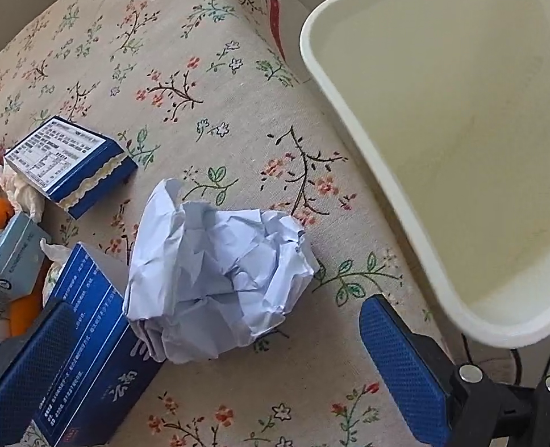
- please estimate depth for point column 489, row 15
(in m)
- 0.220 m.
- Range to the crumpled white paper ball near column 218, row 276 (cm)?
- 14.6 cm.
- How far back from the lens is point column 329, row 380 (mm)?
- 147 mm.
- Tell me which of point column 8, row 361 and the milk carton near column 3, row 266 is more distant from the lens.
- The milk carton near column 3, row 266.
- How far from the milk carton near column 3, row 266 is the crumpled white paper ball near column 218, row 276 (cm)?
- 14.1 cm.
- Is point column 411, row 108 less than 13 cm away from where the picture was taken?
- No.
